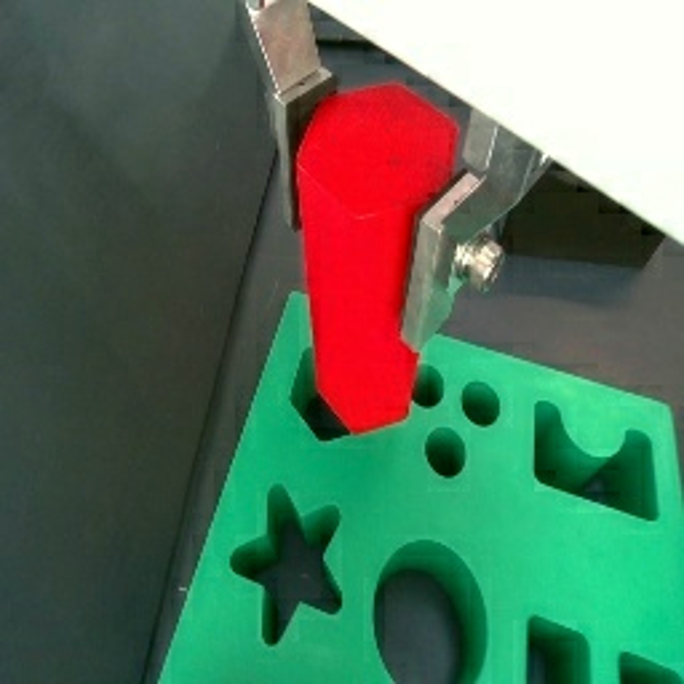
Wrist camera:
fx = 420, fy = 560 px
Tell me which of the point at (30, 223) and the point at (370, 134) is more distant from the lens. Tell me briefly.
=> The point at (30, 223), it's more distant.
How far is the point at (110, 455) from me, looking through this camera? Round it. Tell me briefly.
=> I'd say 0.23 m.
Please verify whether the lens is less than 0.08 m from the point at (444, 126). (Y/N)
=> N
